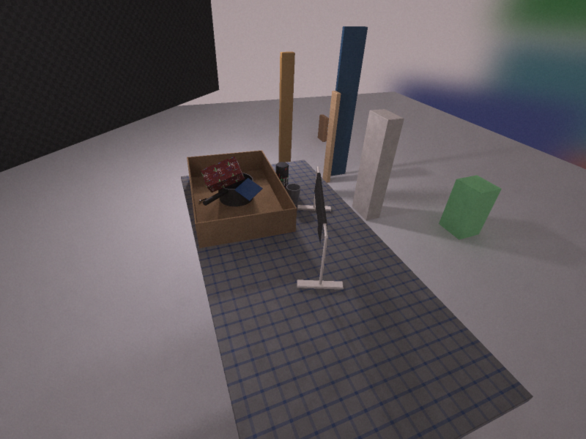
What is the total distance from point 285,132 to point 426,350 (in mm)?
2217

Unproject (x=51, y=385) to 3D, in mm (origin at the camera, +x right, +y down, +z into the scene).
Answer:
(-1194, 821, 1533)

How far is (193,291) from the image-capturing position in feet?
6.71

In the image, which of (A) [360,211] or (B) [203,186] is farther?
(A) [360,211]

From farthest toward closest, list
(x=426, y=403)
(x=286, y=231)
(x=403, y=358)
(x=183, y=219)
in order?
1. (x=183, y=219)
2. (x=286, y=231)
3. (x=403, y=358)
4. (x=426, y=403)

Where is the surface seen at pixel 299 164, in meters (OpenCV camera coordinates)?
(0.042, -0.333, 1.865)

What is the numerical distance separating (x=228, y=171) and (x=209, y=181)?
93mm

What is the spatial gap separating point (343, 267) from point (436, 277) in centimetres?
139.1

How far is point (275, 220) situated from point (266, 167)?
19.44 inches

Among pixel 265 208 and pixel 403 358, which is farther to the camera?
pixel 265 208

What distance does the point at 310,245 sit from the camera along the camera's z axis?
1.26m

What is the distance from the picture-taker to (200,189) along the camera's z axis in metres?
1.58

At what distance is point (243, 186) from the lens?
1415 mm

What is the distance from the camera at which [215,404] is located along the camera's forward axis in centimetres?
149.3

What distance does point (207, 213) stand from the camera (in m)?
1.41

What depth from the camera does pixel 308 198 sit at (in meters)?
1.55

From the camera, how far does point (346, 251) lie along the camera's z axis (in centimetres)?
124.0
